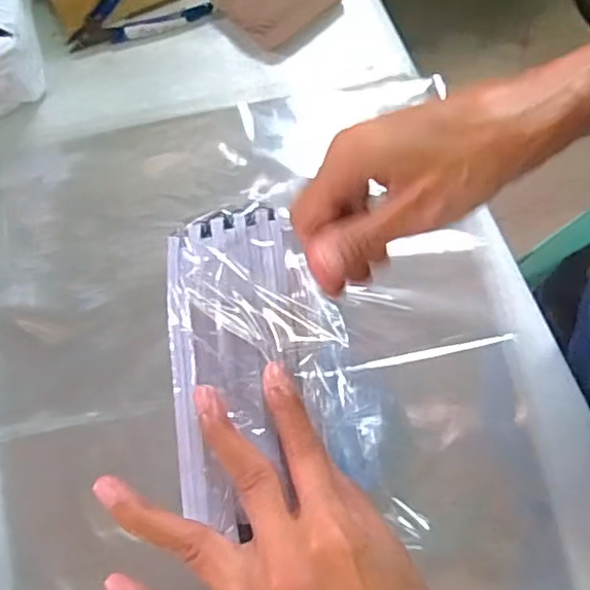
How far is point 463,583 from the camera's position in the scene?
450 millimetres

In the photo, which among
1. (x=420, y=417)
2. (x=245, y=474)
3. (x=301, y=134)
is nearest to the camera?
(x=245, y=474)

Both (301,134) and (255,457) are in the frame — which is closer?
(255,457)

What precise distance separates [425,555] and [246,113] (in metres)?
0.382

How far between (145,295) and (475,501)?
0.983ft

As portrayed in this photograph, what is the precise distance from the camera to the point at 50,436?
0.502 metres

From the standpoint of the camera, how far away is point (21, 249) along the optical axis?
54.2 centimetres

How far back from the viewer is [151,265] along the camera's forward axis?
53.5 centimetres

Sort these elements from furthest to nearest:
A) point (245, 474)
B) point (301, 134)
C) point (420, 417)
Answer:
point (301, 134), point (420, 417), point (245, 474)

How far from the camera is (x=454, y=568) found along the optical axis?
45.4 centimetres

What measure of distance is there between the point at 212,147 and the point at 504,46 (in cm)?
117.1

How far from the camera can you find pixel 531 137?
248 mm

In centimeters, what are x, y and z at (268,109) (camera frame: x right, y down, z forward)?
(-2.1, -16.0, 56.6)

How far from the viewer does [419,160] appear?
0.831ft

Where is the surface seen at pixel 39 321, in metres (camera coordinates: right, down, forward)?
(-0.198, 0.021, 0.523)

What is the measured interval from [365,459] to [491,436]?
3.88 inches

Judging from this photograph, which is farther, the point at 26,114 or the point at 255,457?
the point at 26,114

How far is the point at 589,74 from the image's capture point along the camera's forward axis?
25.0cm

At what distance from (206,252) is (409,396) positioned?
0.805ft

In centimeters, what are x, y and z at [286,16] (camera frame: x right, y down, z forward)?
(-0.5, -24.3, 57.4)

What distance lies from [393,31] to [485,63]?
0.995 meters

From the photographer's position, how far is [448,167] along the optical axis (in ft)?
0.826
